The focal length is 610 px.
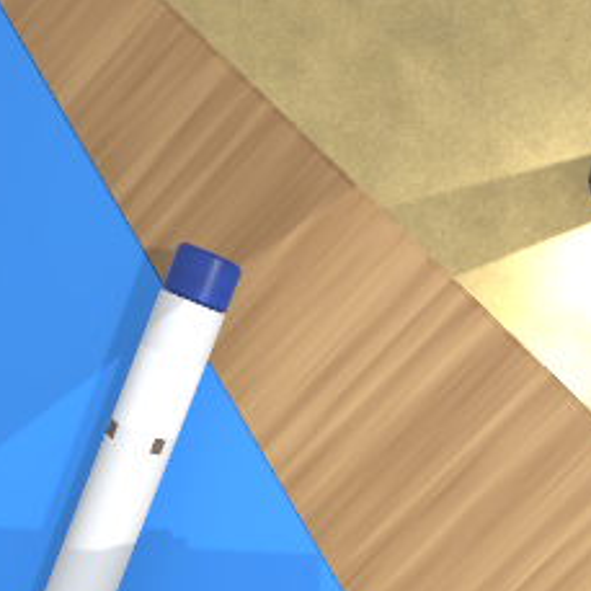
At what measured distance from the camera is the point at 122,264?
0.525 ft

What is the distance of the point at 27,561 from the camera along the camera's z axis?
0.154 metres

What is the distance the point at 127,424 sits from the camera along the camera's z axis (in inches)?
5.47

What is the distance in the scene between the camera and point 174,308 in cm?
14.1

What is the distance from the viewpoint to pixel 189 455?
0.497 ft

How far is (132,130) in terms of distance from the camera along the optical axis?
0.547ft

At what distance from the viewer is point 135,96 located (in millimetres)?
168
